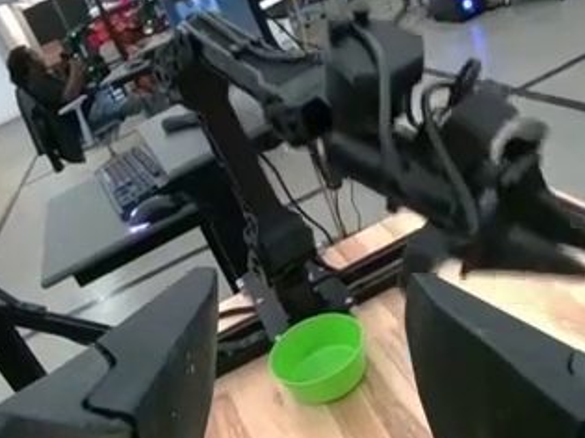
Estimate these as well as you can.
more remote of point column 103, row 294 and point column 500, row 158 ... Point column 103, row 294.
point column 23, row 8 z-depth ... 15.7 feet.
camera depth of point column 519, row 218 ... 1.5 feet.
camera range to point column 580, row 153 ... 9.3 feet.
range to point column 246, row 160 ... 2.4 feet.
